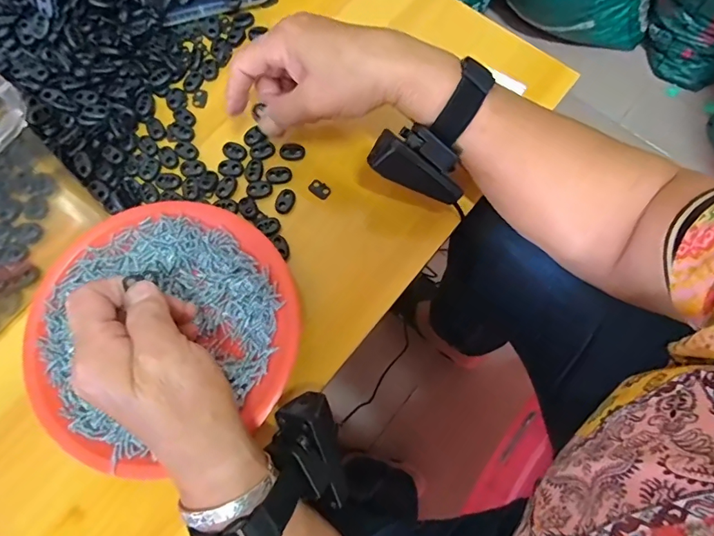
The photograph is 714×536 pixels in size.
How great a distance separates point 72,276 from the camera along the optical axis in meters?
0.335

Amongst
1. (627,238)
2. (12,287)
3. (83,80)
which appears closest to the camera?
(627,238)

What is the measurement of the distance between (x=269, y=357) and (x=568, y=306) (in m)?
0.251

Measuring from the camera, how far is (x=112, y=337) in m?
0.224

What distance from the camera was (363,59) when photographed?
28.9 centimetres

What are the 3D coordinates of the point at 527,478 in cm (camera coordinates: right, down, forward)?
(17.4, 21.4, 46.3)

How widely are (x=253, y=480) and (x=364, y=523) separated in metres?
0.186

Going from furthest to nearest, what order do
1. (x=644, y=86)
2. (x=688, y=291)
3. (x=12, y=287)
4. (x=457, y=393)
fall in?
(x=644, y=86)
(x=457, y=393)
(x=12, y=287)
(x=688, y=291)

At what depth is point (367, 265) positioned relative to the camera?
387 mm

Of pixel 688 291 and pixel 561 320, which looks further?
pixel 561 320

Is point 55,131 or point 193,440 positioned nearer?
point 193,440

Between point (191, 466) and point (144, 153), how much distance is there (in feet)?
0.898

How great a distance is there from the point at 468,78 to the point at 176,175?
0.246 m

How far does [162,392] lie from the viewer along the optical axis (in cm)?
21.3

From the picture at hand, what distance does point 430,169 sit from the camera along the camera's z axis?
0.318 m

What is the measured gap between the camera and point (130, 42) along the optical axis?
40.4cm

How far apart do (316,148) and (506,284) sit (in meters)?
0.212

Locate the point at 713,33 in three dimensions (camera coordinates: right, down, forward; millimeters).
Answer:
(693, -456, 901)

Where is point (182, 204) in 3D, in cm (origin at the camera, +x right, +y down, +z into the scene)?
(-13.7, -5.0, 35.1)

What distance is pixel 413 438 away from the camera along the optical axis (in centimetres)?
86.5

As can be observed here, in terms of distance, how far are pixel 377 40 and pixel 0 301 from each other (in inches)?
13.53

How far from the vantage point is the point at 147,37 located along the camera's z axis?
410 mm
